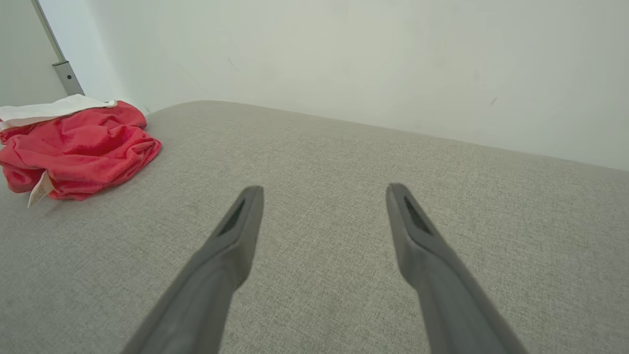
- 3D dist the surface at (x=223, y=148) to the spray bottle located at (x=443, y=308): not visible
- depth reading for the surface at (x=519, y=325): 168 mm
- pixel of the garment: (x=73, y=151)
